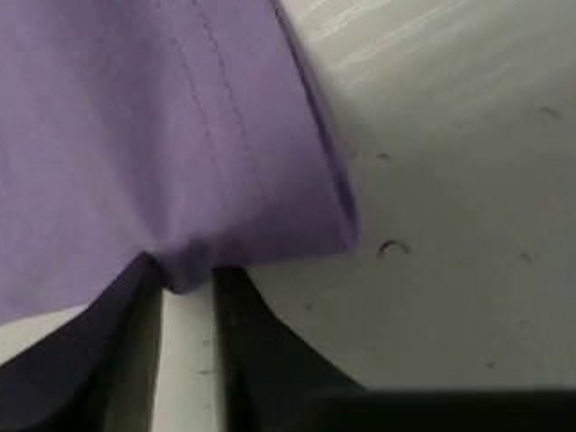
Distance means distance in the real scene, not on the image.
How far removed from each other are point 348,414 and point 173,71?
0.354ft

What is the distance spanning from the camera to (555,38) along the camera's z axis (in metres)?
0.118

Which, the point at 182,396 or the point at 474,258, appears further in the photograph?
the point at 182,396

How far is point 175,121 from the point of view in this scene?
0.137 m

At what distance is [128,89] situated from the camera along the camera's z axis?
0.443 ft

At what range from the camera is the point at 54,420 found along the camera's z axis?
0.062 metres

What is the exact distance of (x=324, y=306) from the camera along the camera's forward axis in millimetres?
150

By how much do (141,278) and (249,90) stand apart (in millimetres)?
40

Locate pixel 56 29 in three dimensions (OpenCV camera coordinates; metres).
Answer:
(-0.045, -0.036, 0.131)

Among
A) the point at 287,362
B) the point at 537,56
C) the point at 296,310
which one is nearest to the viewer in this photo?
the point at 287,362

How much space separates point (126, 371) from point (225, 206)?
2.16 inches

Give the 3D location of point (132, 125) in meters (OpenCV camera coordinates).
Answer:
(-0.031, -0.018, 0.138)

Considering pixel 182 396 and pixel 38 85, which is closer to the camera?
pixel 38 85

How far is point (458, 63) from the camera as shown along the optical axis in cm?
12.2

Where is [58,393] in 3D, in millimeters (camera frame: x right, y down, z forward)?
(-25, 19, 75)

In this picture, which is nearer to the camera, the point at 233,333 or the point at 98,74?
the point at 233,333

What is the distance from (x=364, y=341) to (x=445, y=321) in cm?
1.8

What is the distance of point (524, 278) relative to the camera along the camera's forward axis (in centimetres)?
13.8

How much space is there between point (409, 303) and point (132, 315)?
6.3cm

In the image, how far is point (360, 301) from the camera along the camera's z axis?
0.485 feet

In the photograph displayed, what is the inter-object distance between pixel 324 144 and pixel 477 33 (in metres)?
0.033

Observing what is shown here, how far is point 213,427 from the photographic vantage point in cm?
17.3

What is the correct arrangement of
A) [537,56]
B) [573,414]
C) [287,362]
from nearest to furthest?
1. [573,414]
2. [287,362]
3. [537,56]
